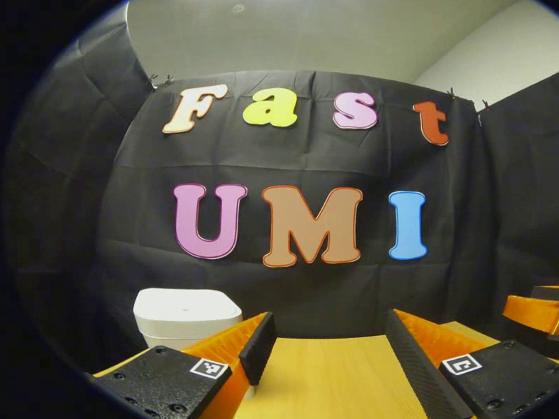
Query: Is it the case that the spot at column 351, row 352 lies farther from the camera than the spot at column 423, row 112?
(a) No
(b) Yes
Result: (a)
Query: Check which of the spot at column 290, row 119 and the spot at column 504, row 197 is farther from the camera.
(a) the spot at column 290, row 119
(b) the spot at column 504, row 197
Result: (a)
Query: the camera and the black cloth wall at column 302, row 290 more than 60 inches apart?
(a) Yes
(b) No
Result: (b)
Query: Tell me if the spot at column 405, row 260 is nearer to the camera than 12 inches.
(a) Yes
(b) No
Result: (b)
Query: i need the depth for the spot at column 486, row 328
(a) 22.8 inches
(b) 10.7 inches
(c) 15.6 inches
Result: (c)
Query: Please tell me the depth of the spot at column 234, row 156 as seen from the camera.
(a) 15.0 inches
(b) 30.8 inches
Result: (b)
